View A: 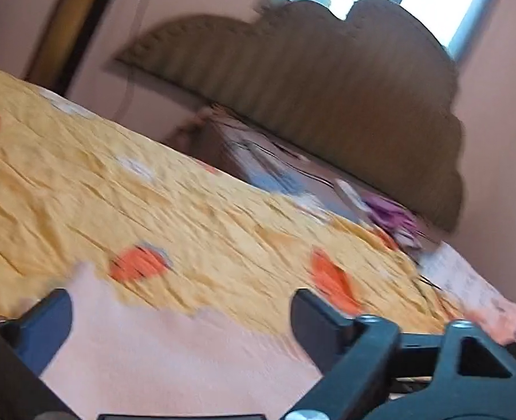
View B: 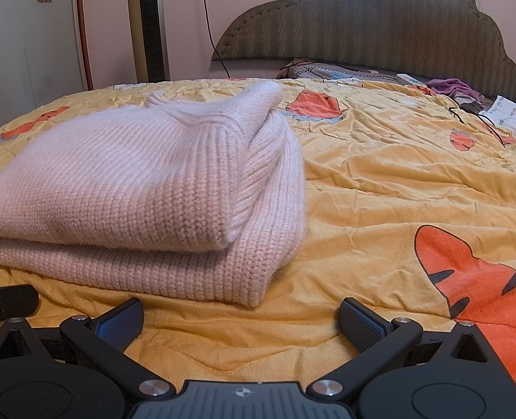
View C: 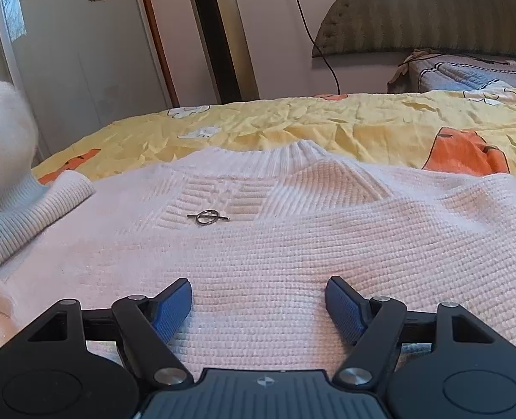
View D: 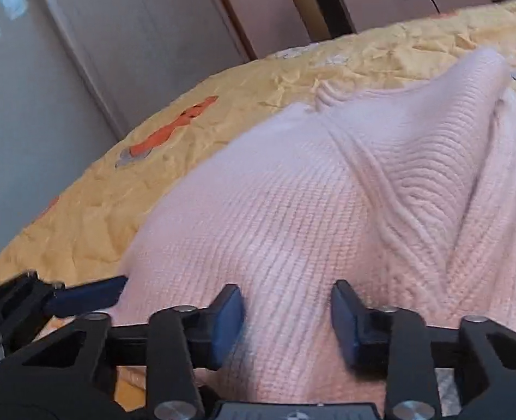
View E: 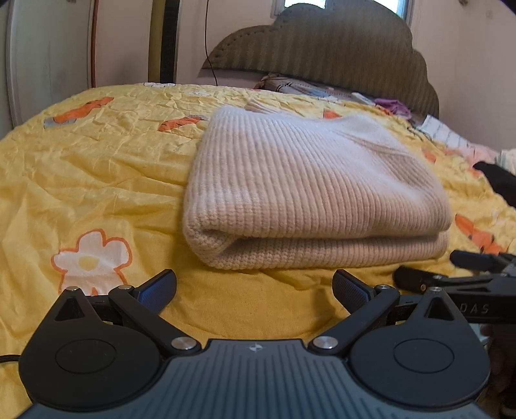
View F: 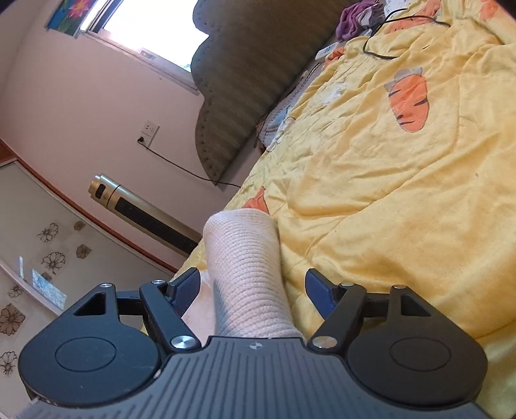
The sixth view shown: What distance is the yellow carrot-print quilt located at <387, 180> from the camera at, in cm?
About 14.2 centimetres
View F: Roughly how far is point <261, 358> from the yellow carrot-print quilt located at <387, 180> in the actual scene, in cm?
About 13.8 centimetres
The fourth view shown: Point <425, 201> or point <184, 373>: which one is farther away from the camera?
Point <425, 201>
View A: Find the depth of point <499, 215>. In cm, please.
About 223.6 centimetres
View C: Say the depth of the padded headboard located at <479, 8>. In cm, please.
About 77.1 centimetres
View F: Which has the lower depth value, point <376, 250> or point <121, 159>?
Point <376, 250>
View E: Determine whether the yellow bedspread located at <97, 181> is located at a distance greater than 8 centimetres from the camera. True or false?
True
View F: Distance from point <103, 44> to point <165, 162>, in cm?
About 95.8 centimetres
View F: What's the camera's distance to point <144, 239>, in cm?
About 155.1 centimetres
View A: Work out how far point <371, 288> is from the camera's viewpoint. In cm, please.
About 77.6 centimetres
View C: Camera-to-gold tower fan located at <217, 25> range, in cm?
About 78.6 centimetres
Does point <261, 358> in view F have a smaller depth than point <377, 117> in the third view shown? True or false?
True
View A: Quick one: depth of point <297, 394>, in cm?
About 37.5 centimetres
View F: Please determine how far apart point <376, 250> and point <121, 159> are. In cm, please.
About 155.1 centimetres
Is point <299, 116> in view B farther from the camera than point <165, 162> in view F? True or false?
False
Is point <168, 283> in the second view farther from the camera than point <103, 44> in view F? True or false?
False
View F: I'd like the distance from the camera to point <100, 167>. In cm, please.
About 132.6 centimetres
